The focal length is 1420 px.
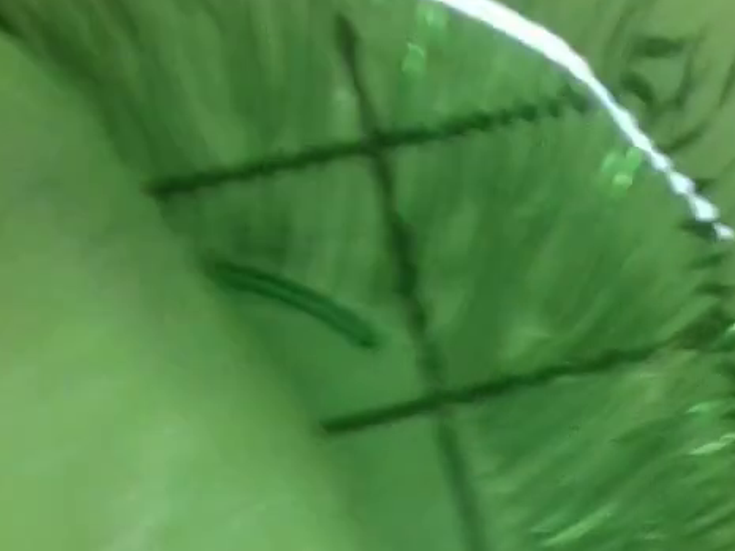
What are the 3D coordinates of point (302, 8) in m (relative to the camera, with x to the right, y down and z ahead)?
(-0.009, -0.038, 0.205)

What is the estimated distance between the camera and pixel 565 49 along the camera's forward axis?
210 mm

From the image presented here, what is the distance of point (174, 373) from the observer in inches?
6.47

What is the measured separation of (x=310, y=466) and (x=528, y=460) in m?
0.06

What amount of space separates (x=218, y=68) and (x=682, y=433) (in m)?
0.09

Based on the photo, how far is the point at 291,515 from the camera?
16.7 cm

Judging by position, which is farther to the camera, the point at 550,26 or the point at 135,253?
the point at 550,26

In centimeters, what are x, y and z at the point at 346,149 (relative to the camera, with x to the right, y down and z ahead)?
(-0.3, -1.9, 21.1)

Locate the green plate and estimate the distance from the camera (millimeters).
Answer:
[696, 84], 200 millimeters

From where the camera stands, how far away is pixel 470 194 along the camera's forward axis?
0.21 m

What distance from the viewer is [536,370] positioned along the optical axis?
0.22 meters

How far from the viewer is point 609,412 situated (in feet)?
0.71

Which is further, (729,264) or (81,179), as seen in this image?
(729,264)

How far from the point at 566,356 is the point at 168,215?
2.49 inches

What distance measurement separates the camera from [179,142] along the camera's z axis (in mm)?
207

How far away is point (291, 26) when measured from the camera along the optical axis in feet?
0.68

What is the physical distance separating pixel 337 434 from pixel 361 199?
0.116ft
